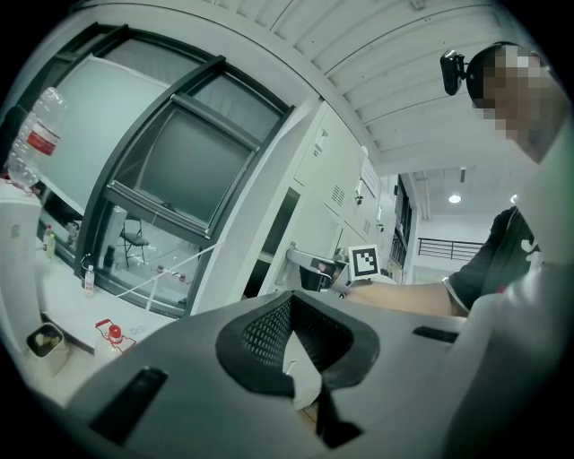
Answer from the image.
Give me the range from the camera to the point at <243, 126>. Use mm.
1068 millimetres
What's the spatial distance between the point at <356, 255> and the point at <385, 222>? Use mm.
812 millimetres
How far from the camera would you say the point at <385, 222> is? Use mm.
833 millimetres
Can you measure the point at <243, 210> to the point at <202, 279>? Use mm.
662 millimetres
